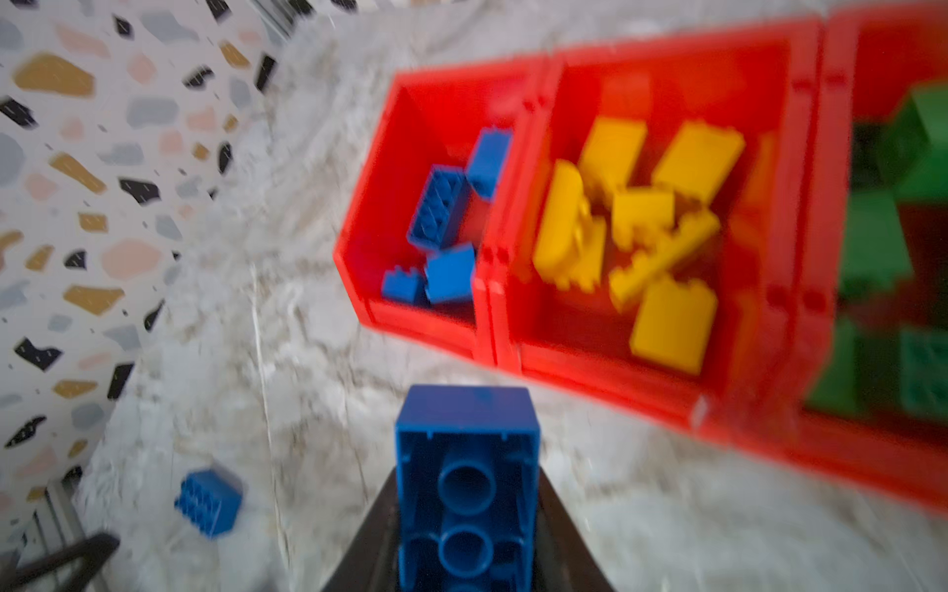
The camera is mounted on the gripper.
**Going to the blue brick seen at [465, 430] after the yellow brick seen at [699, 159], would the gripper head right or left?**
Left.

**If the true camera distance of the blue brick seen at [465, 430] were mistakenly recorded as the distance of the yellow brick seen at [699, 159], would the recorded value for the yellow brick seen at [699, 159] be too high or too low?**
Too low.

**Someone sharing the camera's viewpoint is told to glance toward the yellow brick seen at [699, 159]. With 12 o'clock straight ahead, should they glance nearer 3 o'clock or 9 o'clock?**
3 o'clock.

